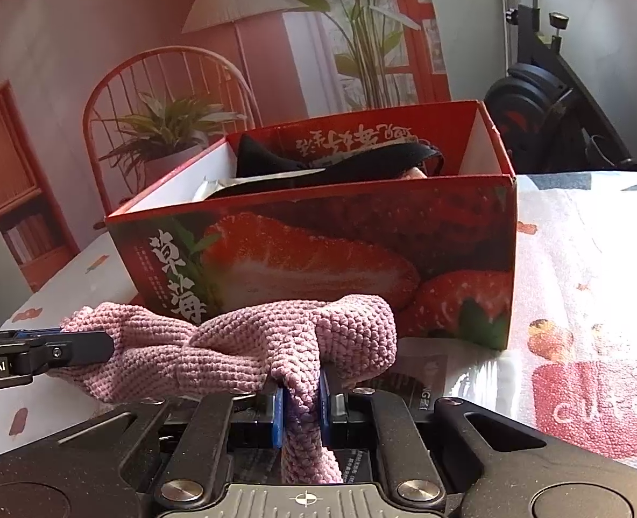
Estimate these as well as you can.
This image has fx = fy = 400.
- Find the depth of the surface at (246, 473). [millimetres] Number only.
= 199
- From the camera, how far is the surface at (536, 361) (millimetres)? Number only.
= 241
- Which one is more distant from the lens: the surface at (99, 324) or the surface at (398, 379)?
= surface at (398, 379)
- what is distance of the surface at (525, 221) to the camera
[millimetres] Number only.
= 402
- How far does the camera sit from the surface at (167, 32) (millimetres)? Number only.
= 753
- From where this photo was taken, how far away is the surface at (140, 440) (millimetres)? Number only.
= 70
